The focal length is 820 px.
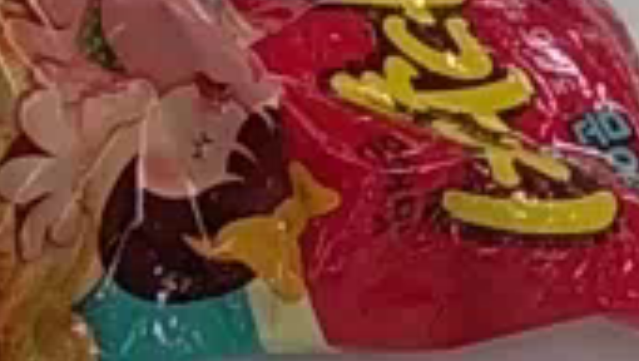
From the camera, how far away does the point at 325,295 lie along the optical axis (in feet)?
0.58

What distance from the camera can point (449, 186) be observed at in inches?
7.09

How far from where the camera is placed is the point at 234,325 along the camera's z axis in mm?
171

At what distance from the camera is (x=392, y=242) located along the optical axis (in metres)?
0.18

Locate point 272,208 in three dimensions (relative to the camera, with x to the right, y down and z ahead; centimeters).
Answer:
(-1.0, 0.6, 17.4)

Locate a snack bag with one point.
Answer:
(419, 144)

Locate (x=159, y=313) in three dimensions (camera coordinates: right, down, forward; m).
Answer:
(-0.033, 0.028, 0.166)

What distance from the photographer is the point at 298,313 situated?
17.5 cm

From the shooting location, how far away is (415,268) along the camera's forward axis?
0.586ft

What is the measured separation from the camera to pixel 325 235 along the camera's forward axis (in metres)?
0.17

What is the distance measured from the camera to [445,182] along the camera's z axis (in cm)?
18.0
